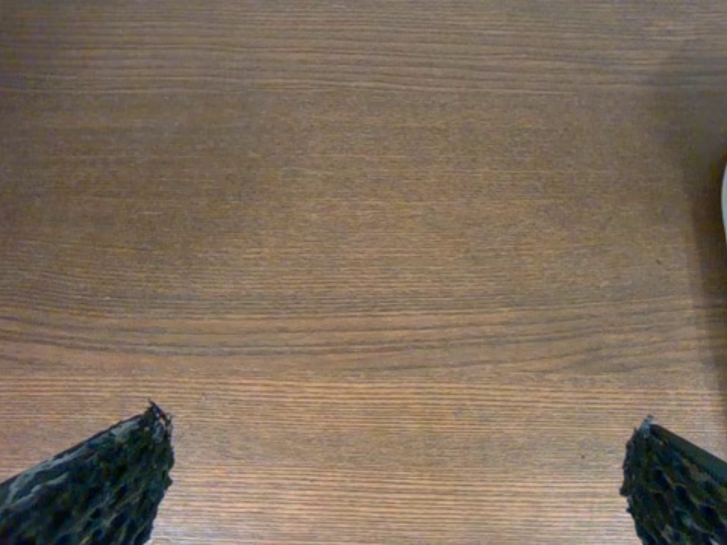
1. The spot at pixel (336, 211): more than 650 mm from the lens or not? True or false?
false
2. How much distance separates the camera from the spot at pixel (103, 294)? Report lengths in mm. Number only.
291
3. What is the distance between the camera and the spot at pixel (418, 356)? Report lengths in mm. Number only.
264
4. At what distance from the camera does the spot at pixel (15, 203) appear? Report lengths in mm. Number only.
310
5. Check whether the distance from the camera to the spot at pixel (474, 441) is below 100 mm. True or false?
false
